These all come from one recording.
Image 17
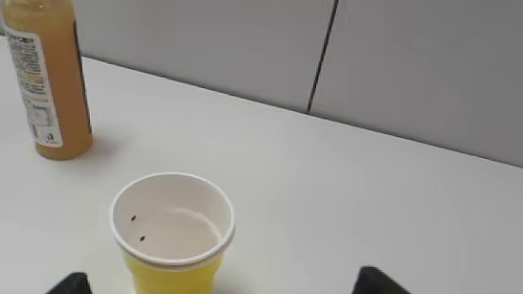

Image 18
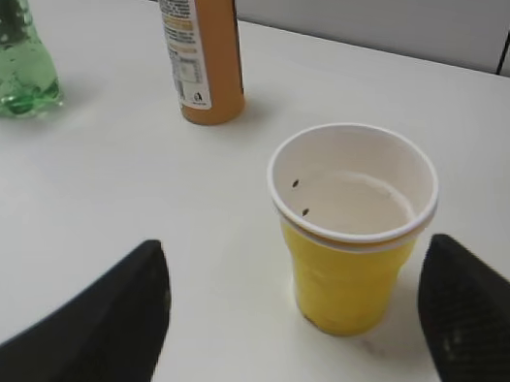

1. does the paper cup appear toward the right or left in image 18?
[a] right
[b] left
a
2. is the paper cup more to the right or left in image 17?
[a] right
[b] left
b
